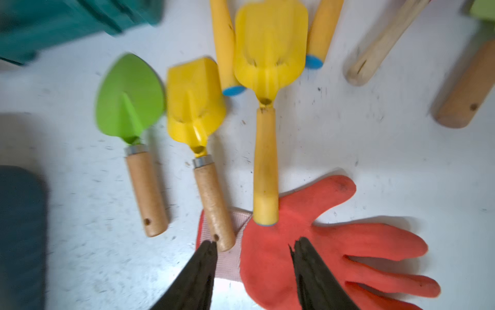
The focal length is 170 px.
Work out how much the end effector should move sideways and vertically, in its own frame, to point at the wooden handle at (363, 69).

The in-plane displacement from the gripper axis to the wooden handle at (363, 69) amounts to 108 millimeters right and 79 millimeters up.

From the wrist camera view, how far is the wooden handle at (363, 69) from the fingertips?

roughly 182 millimeters

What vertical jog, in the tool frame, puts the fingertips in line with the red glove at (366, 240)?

In the tool frame, the vertical correction needed to align with the red glove at (366, 240) is 60 millimeters down.

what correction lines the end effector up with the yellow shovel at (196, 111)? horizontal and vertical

That's 57 millimeters left and 43 millimeters up.

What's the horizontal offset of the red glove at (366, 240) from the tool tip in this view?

111 millimeters right to line up with the red glove.

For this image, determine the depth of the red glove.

I'd estimate 169 millimeters.

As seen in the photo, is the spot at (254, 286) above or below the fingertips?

In the photo, the spot at (254, 286) is below the fingertips.

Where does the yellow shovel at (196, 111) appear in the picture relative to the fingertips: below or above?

The yellow shovel at (196, 111) appears above the fingertips in the picture.

